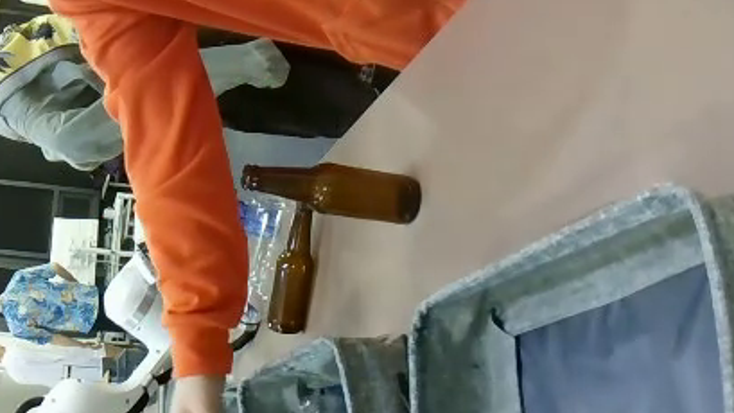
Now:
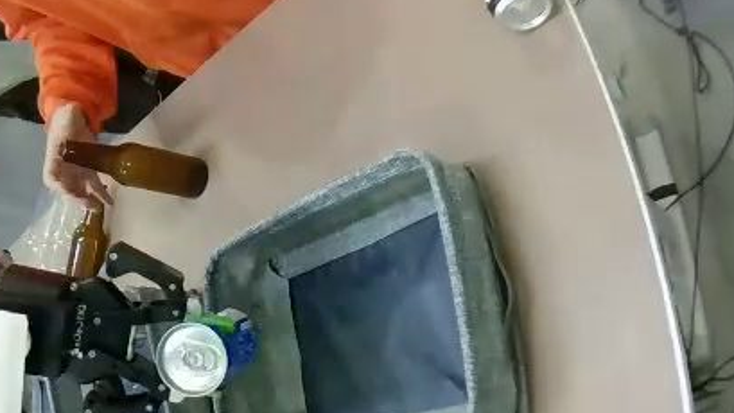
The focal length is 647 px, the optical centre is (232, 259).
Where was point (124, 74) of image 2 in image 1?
[335, 73]
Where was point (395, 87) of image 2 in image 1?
[641, 87]
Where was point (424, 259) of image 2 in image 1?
[684, 329]
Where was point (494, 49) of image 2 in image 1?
out of view
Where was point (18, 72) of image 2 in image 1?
[222, 80]
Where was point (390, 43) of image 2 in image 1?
[629, 29]
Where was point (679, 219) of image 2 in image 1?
out of view
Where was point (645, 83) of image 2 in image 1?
out of view
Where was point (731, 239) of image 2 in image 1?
out of view
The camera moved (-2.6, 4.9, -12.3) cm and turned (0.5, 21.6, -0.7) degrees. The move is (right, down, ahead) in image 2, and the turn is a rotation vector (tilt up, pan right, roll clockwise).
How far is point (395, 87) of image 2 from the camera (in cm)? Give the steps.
In image 1: (641, 87)
Lens distortion: too large to triangulate
Depth by eye ≈ 58.7 cm
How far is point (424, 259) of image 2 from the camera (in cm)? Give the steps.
In image 1: (684, 329)
Lens distortion: too large to triangulate
Depth by eye ≈ 53.6 cm
